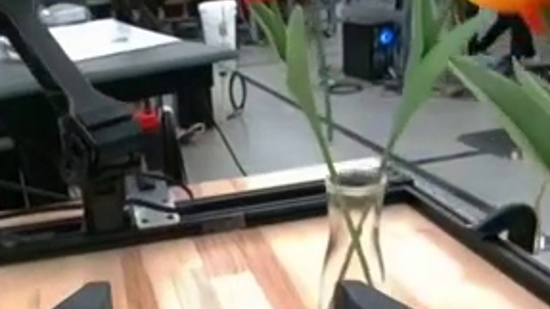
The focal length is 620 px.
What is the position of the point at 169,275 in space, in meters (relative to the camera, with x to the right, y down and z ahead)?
(-0.113, 0.129, 0.647)

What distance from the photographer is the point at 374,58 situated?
18.015 feet

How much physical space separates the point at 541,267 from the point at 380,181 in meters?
0.228

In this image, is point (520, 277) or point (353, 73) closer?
point (520, 277)

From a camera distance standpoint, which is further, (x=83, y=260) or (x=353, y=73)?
(x=353, y=73)

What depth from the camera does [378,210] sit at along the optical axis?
0.483 m

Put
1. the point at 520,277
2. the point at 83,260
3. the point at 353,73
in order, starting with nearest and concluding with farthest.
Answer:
the point at 520,277 < the point at 83,260 < the point at 353,73

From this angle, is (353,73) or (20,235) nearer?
(20,235)

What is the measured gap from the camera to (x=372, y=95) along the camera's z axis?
5.172 meters

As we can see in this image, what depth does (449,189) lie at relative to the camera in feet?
10.655

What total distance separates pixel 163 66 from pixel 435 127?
3429 millimetres

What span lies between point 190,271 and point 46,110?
46.7cm

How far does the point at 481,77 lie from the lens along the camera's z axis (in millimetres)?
217

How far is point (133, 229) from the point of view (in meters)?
0.723

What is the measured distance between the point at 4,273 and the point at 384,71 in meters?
5.019

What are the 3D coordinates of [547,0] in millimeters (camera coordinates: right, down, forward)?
(71, -40, 183)

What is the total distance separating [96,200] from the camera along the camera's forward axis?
70.4 cm

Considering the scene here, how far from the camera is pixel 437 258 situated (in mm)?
669

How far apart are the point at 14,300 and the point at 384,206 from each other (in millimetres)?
459

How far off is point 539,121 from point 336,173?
11.23 inches

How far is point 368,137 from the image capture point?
13.388 feet

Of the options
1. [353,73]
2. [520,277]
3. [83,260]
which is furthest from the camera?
[353,73]

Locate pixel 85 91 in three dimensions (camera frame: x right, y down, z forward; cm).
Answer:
(-22.1, -7.4, 70.3)
